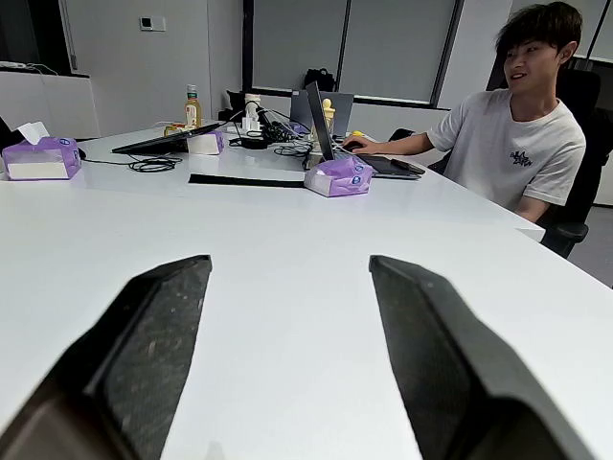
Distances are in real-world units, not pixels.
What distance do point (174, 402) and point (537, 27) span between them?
1171 mm

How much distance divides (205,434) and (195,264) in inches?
5.09

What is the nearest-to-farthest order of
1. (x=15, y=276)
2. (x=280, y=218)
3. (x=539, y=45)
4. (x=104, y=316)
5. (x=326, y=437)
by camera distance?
(x=104, y=316) < (x=326, y=437) < (x=15, y=276) < (x=280, y=218) < (x=539, y=45)

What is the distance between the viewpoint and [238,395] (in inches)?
7.41

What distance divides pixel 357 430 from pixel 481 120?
1.089m

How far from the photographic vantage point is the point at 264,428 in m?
0.171

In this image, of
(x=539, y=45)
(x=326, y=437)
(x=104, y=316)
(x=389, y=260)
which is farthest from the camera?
(x=539, y=45)

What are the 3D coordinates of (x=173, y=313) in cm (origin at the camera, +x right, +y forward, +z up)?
(-3.2, 7.3, -1.7)

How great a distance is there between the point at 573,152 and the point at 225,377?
1.084m

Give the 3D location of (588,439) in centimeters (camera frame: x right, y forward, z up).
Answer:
(18.2, 17.8, -12.2)

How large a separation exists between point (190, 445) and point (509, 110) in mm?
1145

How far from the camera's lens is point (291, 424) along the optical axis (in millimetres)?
175

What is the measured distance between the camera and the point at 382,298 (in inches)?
3.49

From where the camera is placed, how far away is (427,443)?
64 millimetres

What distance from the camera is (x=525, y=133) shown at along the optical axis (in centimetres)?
86.6

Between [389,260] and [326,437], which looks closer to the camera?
[389,260]

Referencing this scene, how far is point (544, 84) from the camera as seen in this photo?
2.686ft

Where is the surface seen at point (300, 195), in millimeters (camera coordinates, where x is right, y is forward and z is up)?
(0, 600, 107)

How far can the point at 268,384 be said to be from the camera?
0.197 metres

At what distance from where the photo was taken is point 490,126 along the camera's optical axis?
0.925 meters

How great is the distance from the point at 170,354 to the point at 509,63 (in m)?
1.143

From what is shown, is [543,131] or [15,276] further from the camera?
[543,131]

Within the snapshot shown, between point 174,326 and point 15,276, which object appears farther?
point 15,276
